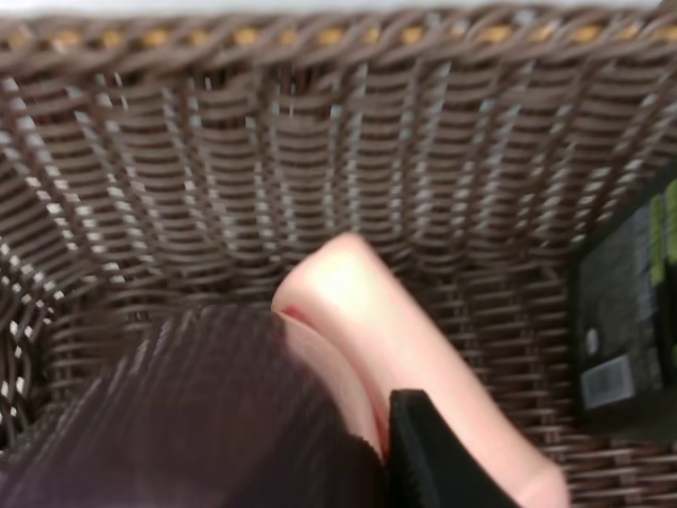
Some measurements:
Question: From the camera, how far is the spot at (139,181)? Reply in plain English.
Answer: It's roughly 9.5 inches from the lens.

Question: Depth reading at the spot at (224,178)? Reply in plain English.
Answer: 9.7 inches or so.

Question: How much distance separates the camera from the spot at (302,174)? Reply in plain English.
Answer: Somewhere near 9.9 inches.

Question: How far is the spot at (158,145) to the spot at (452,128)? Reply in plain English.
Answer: Just about 4.3 inches.

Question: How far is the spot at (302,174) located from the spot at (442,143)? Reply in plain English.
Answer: Best guess: 2.2 inches.

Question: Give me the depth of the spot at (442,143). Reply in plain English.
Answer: I'd say 9.8 inches.

